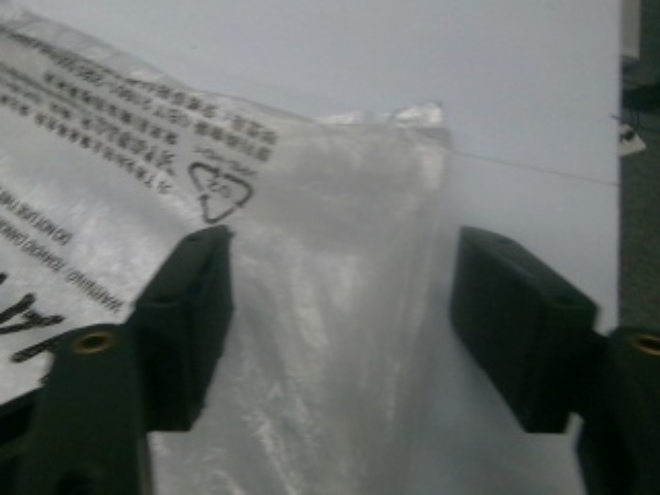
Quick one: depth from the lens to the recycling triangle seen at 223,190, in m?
Roughly 0.133m.

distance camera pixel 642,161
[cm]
Roughly 100.6cm.

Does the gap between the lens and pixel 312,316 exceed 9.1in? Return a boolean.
False

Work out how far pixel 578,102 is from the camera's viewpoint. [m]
Roughly 0.156m.

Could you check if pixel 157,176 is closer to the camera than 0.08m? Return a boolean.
False

